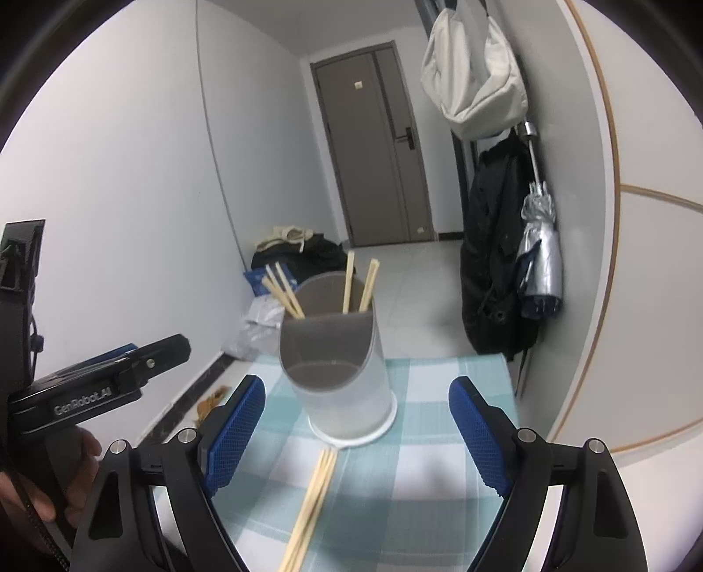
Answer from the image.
distance camera to the point at (x=341, y=207) = 2.546 metres
depth of the point at (x=182, y=111) = 0.857 metres
proximity winner the point at (x=575, y=198) vs the point at (x=148, y=390) = The point at (x=575, y=198)
